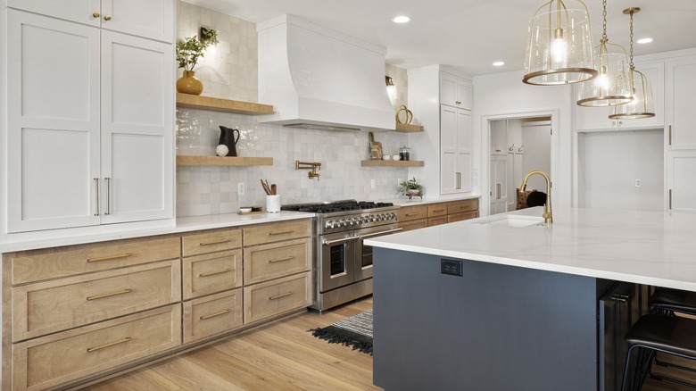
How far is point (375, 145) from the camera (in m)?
5.523
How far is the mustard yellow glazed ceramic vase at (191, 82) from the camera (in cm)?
346.5
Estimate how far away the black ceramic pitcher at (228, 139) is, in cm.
382.0
